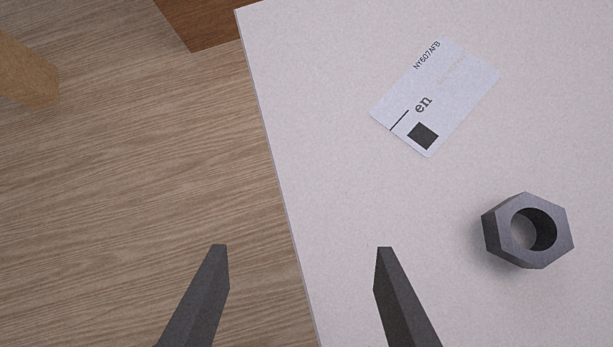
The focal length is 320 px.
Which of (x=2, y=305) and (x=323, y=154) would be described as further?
(x=2, y=305)

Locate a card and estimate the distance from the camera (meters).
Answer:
[434,95], 0.231 meters

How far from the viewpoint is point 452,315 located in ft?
0.64

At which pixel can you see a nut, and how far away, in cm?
[543, 223], 19.2 cm

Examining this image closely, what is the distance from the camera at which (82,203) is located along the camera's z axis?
120.2 centimetres

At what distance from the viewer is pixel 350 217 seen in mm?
216

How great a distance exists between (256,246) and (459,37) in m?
0.96

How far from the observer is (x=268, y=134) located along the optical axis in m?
0.24

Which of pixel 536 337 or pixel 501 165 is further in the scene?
pixel 501 165

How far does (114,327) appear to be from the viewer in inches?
42.01

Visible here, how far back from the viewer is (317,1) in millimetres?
266

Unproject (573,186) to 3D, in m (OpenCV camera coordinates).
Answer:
(0.172, 0.008, 0.205)

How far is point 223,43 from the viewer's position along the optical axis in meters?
1.32

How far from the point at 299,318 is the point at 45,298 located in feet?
2.97

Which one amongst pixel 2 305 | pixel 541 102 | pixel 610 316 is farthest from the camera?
pixel 2 305

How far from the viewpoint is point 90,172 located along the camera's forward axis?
1.23 metres

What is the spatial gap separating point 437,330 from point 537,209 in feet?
0.30

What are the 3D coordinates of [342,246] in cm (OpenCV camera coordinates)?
(2.4, 4.8, 21.2)

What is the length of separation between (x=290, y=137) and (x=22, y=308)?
4.654ft
